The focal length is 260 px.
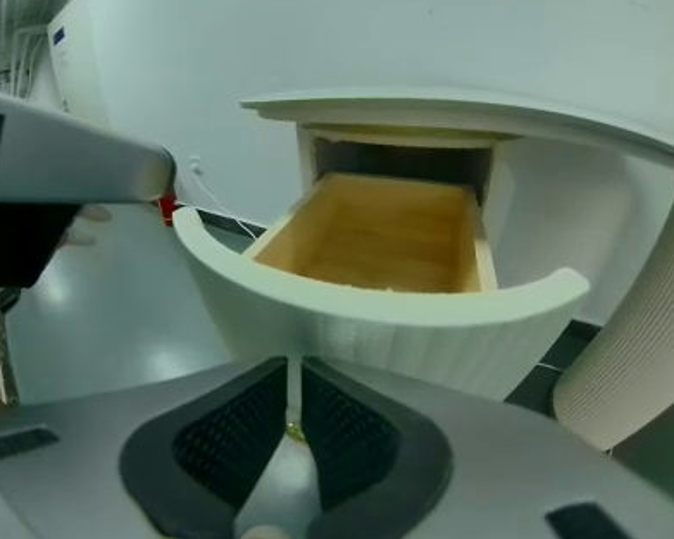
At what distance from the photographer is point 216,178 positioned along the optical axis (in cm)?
128.7

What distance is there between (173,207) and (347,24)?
1517mm

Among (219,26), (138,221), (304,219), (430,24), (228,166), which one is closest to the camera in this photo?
(304,219)

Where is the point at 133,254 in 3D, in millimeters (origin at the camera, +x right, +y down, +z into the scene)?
(-1209, -65, 1276)

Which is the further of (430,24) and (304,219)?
(430,24)

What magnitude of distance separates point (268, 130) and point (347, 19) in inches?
20.97

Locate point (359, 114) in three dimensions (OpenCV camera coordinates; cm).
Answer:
(2.3, -13.5, 20.6)

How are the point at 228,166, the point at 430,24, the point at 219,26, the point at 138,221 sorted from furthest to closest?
1. the point at 138,221
2. the point at 228,166
3. the point at 219,26
4. the point at 430,24

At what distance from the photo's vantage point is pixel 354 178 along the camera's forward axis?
15.58 inches

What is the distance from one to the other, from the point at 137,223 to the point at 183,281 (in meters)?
0.902

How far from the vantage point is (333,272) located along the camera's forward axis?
37.0cm

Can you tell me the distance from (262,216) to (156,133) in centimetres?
100.6

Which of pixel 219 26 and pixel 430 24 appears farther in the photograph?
pixel 219 26

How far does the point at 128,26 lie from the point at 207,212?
1.361m

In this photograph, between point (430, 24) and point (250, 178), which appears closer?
point (430, 24)

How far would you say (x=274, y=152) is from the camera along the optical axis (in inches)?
40.19

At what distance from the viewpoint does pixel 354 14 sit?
1.881 feet

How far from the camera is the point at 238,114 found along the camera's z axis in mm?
973

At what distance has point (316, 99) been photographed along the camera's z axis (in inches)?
7.95

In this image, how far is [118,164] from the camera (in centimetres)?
6.3

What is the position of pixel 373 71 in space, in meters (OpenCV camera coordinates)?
(0.130, -0.596, 0.667)

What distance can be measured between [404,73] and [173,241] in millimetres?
1476

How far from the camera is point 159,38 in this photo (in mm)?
862
